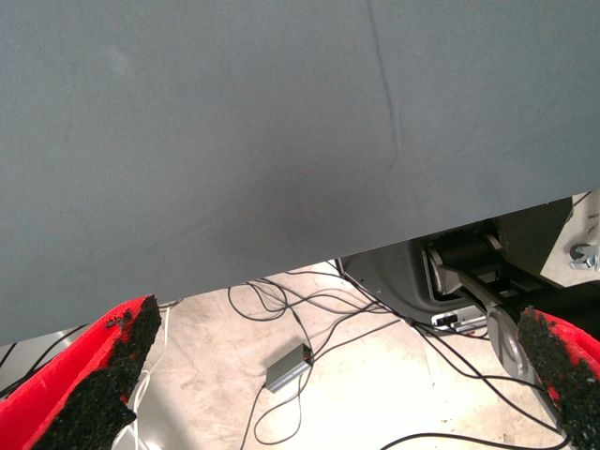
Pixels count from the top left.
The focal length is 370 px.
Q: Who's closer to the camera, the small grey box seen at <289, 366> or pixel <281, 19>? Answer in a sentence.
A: Out of the small grey box seen at <289, 366> and pixel <281, 19>, closest to the camera is pixel <281, 19>.
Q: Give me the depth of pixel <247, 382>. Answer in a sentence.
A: In camera coordinates, pixel <247, 382> has a depth of 1.7 meters.
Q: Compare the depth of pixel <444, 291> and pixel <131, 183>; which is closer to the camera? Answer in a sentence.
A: Of pixel <444, 291> and pixel <131, 183>, the shallower in depth is pixel <131, 183>.
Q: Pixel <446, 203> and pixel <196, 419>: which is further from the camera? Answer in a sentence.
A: In this photo, of pixel <446, 203> and pixel <196, 419>, the more distant one is pixel <196, 419>.
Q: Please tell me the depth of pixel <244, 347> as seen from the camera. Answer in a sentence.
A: From the lens, pixel <244, 347> is about 1.7 meters away.
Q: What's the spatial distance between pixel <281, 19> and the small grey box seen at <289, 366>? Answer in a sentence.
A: Pixel <281, 19> and the small grey box seen at <289, 366> are 1.6 meters apart.
